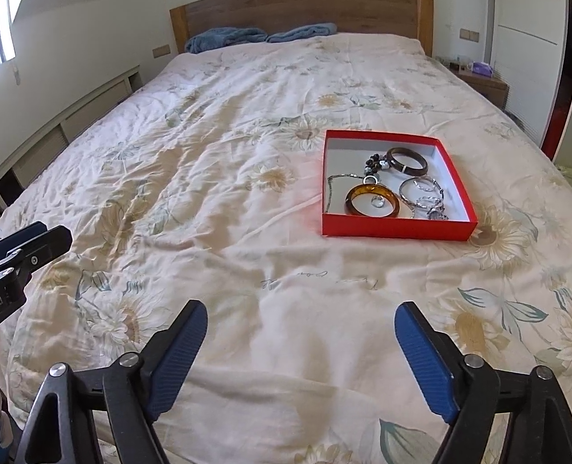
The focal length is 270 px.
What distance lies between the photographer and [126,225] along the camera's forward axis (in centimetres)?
40.7

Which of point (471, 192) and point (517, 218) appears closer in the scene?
point (517, 218)

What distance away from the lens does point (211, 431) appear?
191 millimetres

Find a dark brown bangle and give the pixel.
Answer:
[407, 161]

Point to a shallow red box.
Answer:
(397,231)

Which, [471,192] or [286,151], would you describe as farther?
[286,151]

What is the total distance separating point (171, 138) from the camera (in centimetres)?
61.9

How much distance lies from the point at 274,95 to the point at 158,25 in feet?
5.844

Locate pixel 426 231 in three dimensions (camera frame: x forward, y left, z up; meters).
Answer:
(0.307, -0.173, 0.000)

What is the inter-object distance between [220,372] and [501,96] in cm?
207.7

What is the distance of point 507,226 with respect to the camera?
0.297 m

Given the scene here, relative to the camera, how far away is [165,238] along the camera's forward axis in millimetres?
376

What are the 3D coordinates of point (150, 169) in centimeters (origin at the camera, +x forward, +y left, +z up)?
(50.0, 27.6, 12.6)

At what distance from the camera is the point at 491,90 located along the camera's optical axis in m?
1.246

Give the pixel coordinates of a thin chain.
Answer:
(330, 190)

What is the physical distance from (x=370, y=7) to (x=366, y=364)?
1995 millimetres

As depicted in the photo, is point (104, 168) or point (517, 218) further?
point (104, 168)

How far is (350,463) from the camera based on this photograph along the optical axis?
0.156 meters

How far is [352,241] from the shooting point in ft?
1.073

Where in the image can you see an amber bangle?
[373,201]

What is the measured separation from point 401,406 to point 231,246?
10.70 inches
